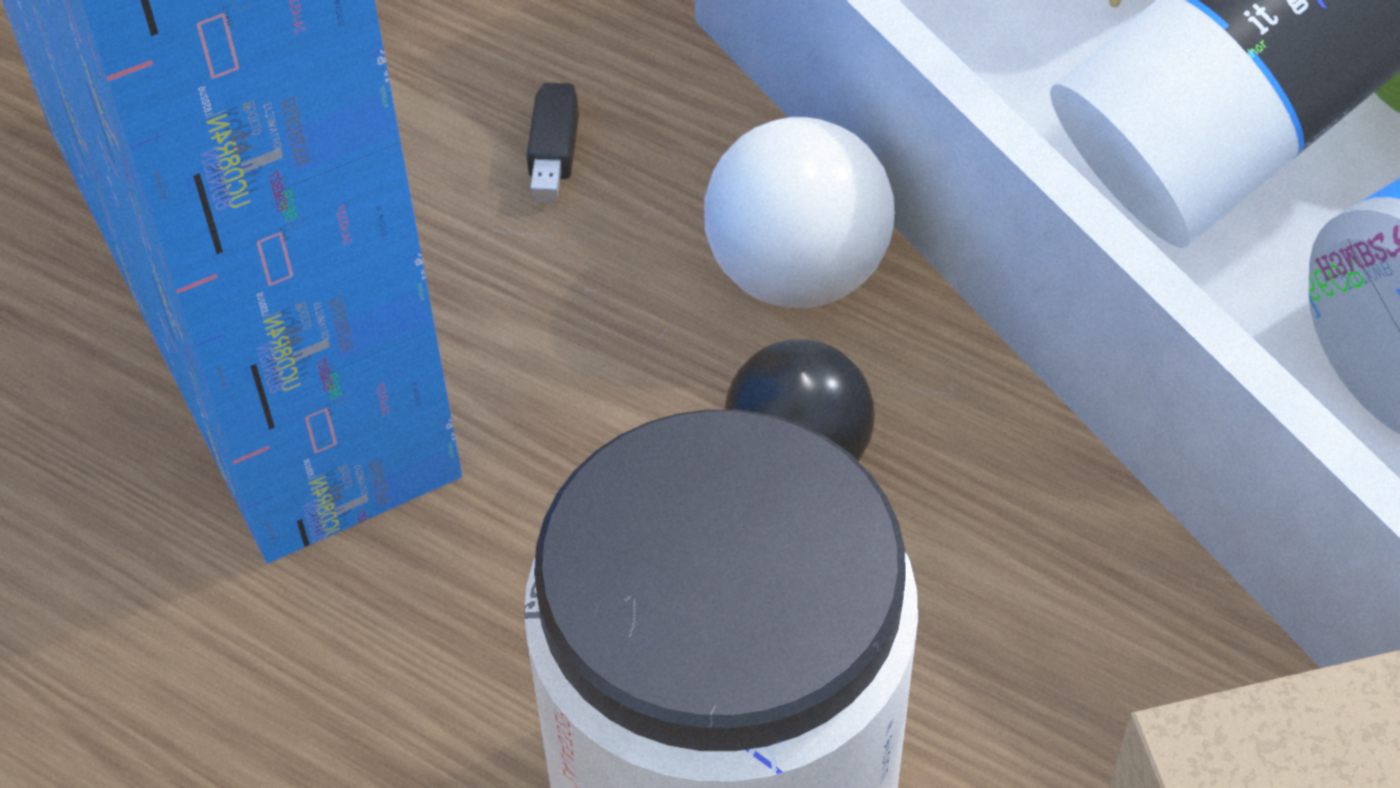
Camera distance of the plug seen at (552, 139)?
726 mm.
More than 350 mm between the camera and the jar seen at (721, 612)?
Yes.
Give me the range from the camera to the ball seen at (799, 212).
657 mm.
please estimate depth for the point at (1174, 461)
638 mm.
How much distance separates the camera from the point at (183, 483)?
667 mm.
